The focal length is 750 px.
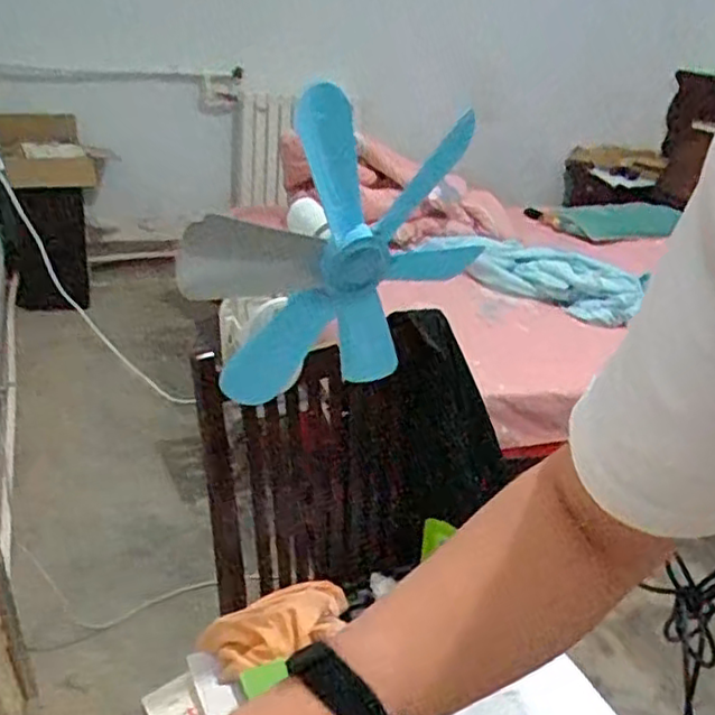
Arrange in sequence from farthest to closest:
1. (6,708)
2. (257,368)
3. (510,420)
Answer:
(510,420) > (6,708) > (257,368)

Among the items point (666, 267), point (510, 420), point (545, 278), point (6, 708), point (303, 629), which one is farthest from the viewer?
point (545, 278)

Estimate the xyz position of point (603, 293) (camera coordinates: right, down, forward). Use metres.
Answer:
(0.753, -0.197, 2.299)

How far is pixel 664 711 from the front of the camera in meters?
1.53

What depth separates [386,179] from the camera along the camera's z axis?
280.3 centimetres

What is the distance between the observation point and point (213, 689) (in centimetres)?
106.5

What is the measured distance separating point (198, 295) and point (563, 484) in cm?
48.1

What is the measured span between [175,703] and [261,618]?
161 millimetres

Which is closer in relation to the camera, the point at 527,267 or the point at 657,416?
the point at 657,416

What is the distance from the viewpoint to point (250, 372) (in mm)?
854

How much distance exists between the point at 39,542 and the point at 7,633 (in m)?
0.54

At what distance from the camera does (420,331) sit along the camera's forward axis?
1138 mm

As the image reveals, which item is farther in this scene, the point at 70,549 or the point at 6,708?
the point at 70,549

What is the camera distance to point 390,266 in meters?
0.86

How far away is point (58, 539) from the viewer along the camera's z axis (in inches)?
74.85

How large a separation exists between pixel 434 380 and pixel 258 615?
0.45 meters

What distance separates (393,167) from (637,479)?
100.51 inches

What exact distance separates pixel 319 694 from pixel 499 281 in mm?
2207

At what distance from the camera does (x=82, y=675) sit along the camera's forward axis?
1.53m

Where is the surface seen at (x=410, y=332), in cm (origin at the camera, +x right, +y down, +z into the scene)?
(8.0, -3.8, 113.5)

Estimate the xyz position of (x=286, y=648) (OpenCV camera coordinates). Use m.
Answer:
(-0.103, 0.419, 1.084)

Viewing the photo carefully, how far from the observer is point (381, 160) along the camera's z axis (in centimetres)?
269.5
